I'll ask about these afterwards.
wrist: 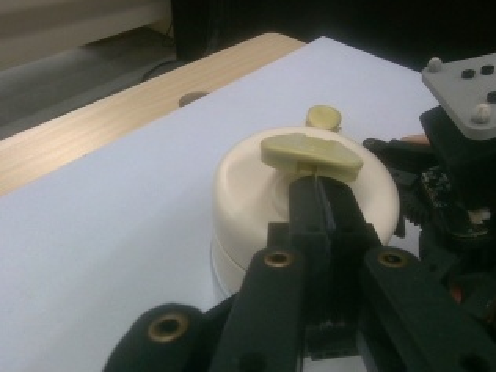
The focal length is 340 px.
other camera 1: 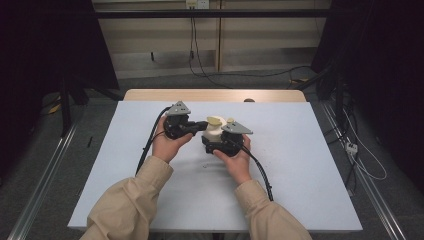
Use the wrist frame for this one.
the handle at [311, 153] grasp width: 0.012 m
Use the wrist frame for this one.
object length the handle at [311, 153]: 0.030 m
